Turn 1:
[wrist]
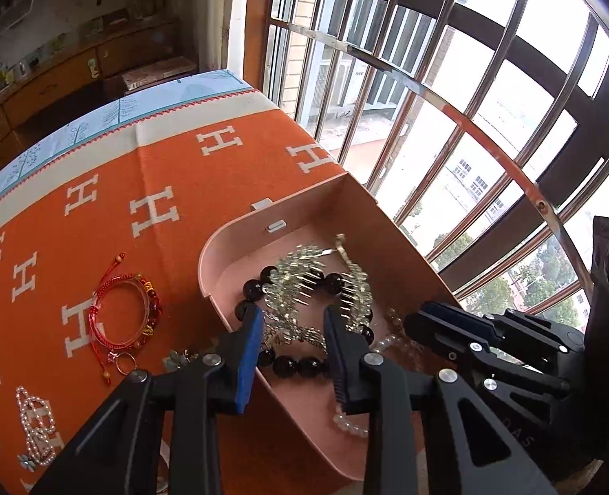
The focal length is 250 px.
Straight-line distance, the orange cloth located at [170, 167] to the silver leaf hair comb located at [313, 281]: 18.8 cm.
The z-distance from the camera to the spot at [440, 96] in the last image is 34.5 cm.
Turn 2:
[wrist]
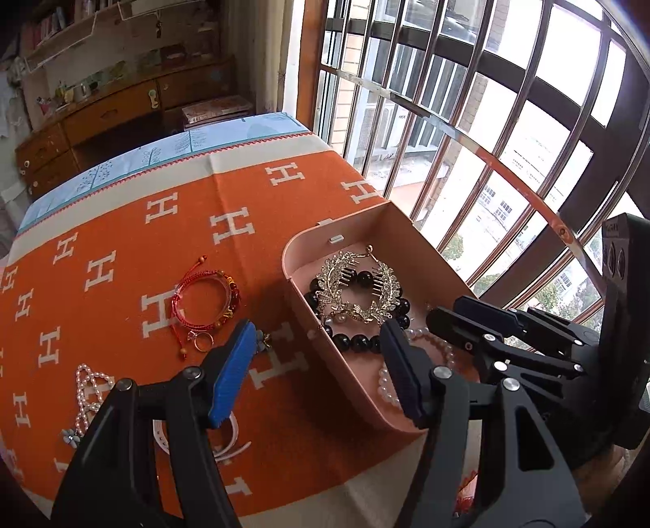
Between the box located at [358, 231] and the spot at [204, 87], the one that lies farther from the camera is the spot at [204, 87].
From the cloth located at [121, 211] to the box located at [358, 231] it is 31.7 cm.
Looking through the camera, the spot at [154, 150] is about 37.0 cm away.
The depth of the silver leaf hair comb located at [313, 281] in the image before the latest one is 17.6 cm.
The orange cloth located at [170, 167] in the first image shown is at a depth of 22.6 cm.
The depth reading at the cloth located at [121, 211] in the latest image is 26.5 cm.
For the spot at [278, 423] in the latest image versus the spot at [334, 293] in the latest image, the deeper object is the spot at [334, 293] in the latest image.
